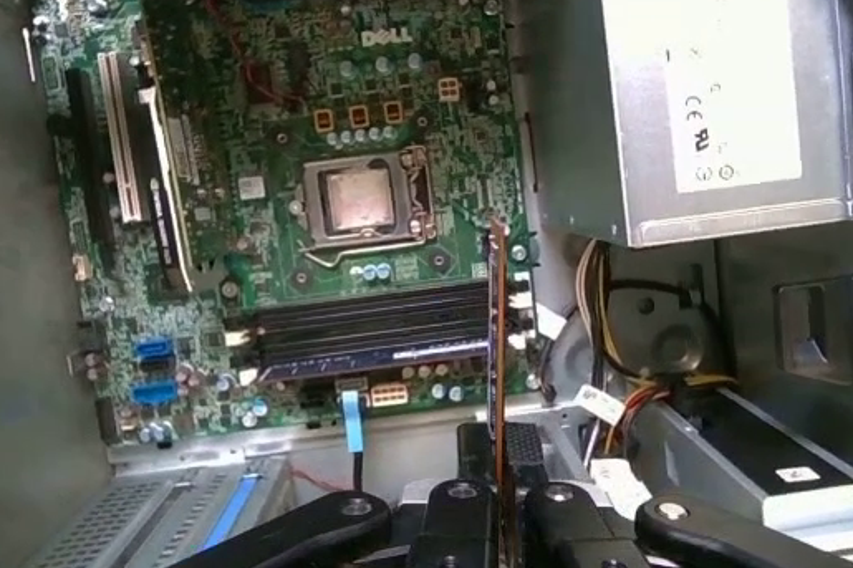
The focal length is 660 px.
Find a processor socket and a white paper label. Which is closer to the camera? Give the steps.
Processor socket: pixel (366, 199), depth ≈ 34.7 cm
White paper label: pixel (727, 57), depth ≈ 21.2 cm
Compare the depths: 21.2 < 34.7
Closer to the camera: white paper label
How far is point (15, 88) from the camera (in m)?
0.32
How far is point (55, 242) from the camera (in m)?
0.34
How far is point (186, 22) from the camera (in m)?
0.32
